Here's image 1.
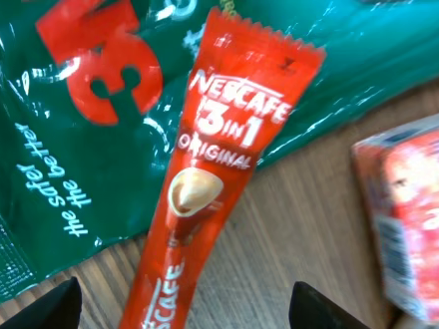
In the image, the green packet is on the left.
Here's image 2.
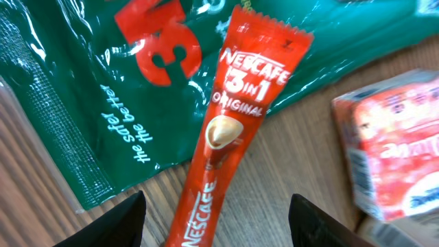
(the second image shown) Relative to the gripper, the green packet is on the left.
